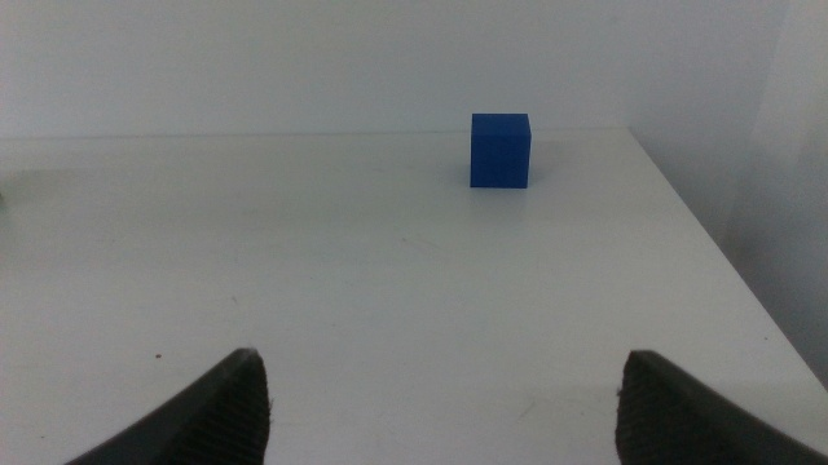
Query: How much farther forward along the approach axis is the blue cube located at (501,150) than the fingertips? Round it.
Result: 15 in
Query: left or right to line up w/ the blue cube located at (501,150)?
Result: right
